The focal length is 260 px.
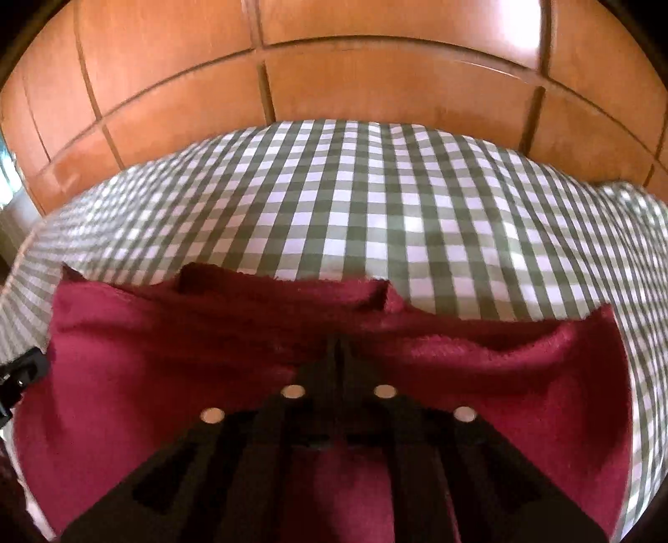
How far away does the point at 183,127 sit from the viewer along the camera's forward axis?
33.0 cm

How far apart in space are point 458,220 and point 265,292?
154 millimetres

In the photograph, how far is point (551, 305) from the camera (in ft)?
0.456

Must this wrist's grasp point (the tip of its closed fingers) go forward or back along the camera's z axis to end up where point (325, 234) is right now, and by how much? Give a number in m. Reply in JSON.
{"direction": "forward", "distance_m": 0.056}

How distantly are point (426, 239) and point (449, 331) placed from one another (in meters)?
0.083

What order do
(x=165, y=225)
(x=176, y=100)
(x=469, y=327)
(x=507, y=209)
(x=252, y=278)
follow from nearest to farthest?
(x=469, y=327)
(x=252, y=278)
(x=507, y=209)
(x=165, y=225)
(x=176, y=100)

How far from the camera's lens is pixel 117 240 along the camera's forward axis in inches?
8.78

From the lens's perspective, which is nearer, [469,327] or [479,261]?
[469,327]

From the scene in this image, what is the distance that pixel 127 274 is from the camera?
18.8 cm

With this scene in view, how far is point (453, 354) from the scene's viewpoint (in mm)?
109

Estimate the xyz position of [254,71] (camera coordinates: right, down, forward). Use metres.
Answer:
(-0.108, -0.290, 0.258)

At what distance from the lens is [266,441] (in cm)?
5.5

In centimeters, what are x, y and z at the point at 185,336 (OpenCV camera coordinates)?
(-8.0, 3.1, 12.2)

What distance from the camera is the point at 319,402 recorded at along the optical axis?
76 millimetres

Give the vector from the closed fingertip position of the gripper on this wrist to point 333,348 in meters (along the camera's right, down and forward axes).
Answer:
(-0.001, -0.008, -0.022)

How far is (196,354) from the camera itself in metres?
0.117

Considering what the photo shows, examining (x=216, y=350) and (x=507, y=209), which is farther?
(x=507, y=209)

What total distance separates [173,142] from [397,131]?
383 mm

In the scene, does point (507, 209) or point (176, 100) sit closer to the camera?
point (507, 209)

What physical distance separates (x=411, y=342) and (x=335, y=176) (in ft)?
0.564

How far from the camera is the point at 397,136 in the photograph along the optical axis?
0.270 metres

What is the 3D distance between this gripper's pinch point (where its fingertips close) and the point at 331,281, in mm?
41

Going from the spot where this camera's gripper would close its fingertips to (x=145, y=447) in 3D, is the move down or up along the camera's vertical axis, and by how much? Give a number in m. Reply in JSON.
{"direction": "down", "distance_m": 0.048}

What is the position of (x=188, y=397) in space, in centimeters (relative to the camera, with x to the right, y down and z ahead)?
(-7.1, 5.8, 10.3)

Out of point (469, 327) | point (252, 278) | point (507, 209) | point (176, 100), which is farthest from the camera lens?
point (176, 100)

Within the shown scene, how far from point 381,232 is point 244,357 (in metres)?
0.126

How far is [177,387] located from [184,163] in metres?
0.311
